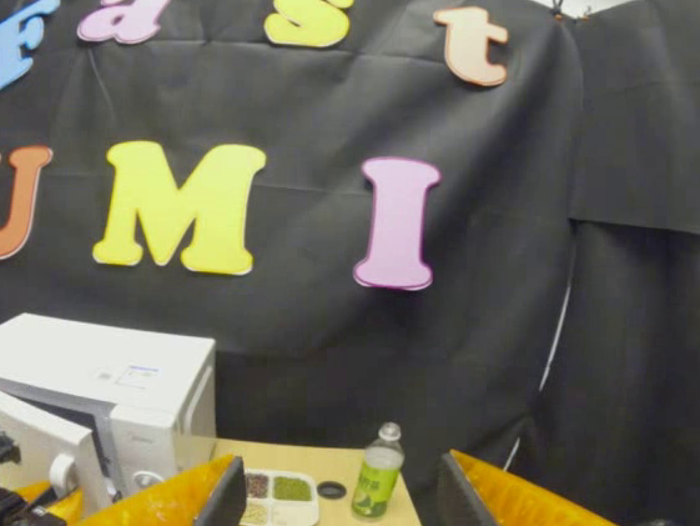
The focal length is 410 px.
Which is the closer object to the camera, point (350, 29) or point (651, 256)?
point (651, 256)

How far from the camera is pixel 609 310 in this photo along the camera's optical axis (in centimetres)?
75.1

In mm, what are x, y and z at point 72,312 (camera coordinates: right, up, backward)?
(-629, -110, -743)

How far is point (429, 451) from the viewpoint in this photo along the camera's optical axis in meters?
0.93

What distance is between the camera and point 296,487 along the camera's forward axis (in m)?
0.59

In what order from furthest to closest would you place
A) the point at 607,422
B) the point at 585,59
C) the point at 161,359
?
the point at 585,59, the point at 607,422, the point at 161,359

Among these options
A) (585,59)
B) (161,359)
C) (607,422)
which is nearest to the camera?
(161,359)

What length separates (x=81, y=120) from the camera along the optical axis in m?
0.70

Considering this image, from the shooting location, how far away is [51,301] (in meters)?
0.72

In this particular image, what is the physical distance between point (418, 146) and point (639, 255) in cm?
55.4

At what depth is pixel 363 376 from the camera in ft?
2.92

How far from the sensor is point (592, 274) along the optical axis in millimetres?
823

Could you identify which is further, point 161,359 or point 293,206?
point 293,206

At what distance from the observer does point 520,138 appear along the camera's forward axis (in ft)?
2.86

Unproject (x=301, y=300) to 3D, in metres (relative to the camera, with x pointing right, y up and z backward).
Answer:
(-0.105, -0.091, -0.856)

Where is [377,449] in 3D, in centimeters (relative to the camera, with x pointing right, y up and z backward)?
(4.3, -30.5, -52.3)

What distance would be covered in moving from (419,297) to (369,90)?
0.55 m

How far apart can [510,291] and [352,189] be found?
457 millimetres

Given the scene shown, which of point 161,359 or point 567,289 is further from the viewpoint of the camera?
point 567,289

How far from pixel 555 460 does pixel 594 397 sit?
0.23m

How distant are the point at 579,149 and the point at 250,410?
1.11m

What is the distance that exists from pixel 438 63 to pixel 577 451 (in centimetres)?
110.2

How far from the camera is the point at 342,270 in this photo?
0.86 m
